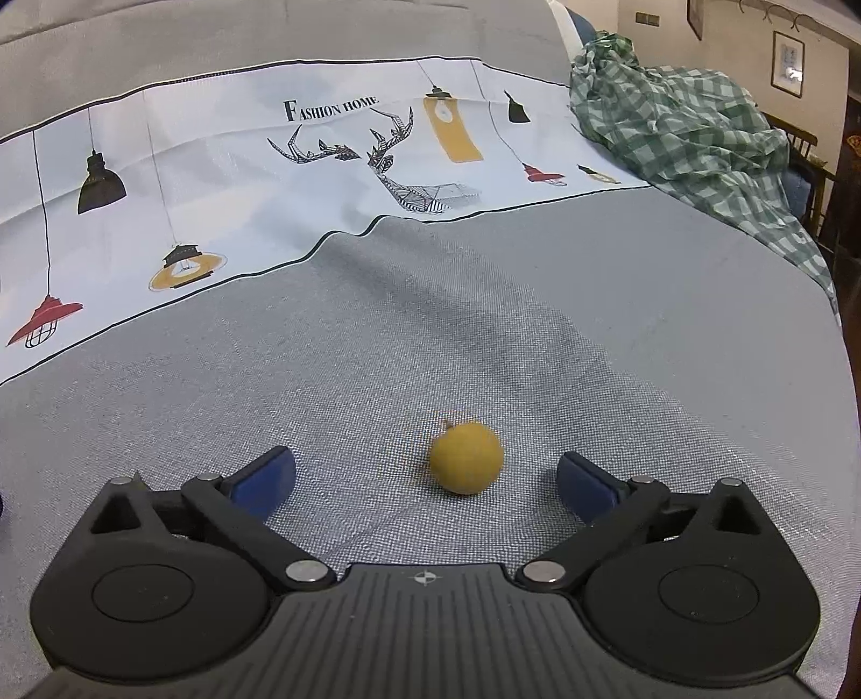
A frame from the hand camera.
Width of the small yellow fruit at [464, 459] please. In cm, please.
2.5 cm
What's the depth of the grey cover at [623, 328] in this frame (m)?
0.219 m
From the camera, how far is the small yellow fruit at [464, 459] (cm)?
13.1 cm
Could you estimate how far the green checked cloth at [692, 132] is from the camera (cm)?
55.3 cm
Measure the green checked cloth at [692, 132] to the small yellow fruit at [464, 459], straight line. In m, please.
0.798 m
